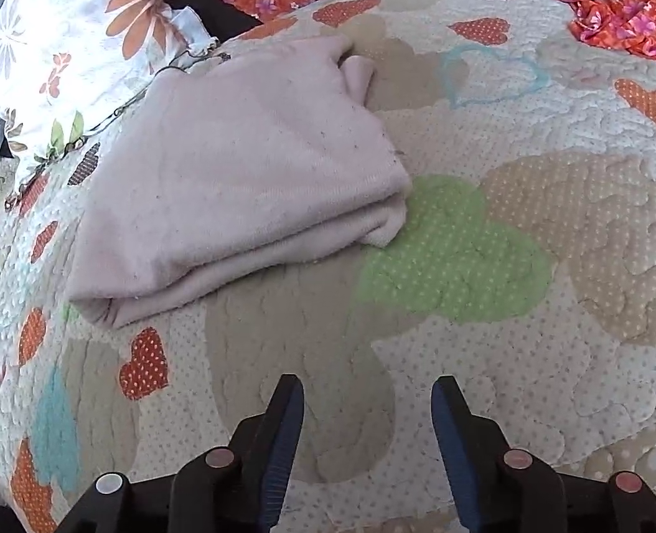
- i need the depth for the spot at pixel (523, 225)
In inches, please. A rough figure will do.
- approximately 7in
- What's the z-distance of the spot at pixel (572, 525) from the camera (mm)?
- approximately 54mm
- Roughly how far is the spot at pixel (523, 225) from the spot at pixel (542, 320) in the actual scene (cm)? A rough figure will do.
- approximately 5cm
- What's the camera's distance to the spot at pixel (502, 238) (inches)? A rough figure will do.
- approximately 7in
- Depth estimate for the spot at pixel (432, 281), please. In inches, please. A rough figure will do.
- approximately 7in
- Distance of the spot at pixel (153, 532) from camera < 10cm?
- yes
